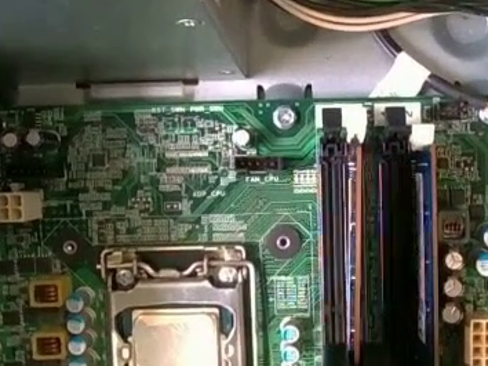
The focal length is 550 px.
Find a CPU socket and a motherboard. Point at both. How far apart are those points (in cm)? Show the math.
CPU socket: pixel (181, 301), depth ≈ 18.8 cm
Motherboard: pixel (93, 272), depth ≈ 19.0 cm
Difference across the image ≈ 3.3 cm
Depth difference = 19.0 − 18.8 = 0.2 cm
Total distance = √(difference across the image² + depth difference²) = √(3.3² + 0.2²) = 3.3 cm
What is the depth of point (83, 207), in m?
0.190
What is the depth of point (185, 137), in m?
0.189
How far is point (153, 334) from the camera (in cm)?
18.7
